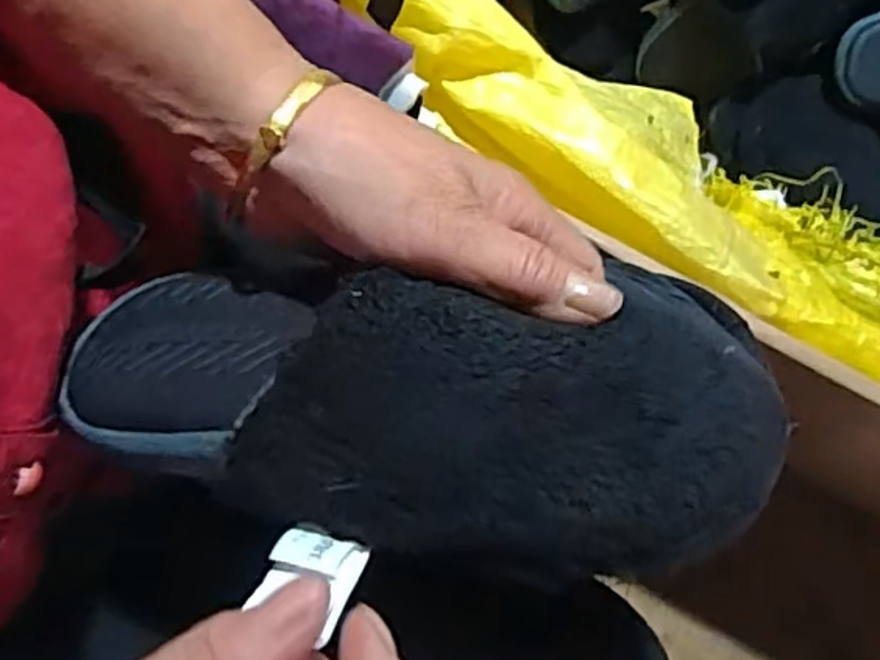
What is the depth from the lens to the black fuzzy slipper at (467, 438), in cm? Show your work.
Edge pixels: (58, 394), (788, 429)
Physical span across the line of sight ≈ 21.6 cm
Span in the image = √((788 - 58)² + (429 - 394)²) = 731 px
Focal length ≈ 870 px
Depth = focal length × physical span / span in the image = 870 × 21.6 / 731 = 25.7 cm
